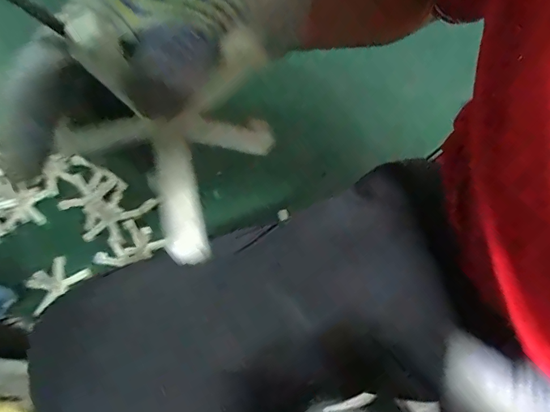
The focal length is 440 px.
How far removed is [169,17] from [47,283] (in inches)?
27.83

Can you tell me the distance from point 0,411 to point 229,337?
0.175 meters

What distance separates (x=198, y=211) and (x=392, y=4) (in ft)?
0.944

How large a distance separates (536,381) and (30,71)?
101.3 cm

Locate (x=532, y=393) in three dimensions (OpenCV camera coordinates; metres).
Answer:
(0.099, 0.072, 0.169)

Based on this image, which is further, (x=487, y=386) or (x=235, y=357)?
(x=235, y=357)

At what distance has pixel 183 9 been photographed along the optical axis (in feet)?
0.654

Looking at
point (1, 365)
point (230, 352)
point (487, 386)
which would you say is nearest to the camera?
point (487, 386)

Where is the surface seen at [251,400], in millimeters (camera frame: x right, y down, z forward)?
(-17, 139, 315)

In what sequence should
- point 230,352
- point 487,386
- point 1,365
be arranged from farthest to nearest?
point 1,365
point 230,352
point 487,386

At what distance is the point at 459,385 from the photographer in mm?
178

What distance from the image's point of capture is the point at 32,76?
922 millimetres

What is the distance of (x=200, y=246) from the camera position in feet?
0.605

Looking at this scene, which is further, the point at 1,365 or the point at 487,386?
the point at 1,365

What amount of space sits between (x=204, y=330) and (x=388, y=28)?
29.5 centimetres

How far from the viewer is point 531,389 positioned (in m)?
0.170

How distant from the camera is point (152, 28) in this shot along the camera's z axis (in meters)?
0.191

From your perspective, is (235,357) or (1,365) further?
(1,365)

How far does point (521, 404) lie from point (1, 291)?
2.057 feet

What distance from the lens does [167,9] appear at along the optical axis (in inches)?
7.79

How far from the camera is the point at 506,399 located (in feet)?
0.556

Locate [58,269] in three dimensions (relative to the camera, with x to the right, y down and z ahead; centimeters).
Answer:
(-39.2, 11.6, 79.7)

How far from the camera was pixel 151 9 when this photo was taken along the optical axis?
195 millimetres
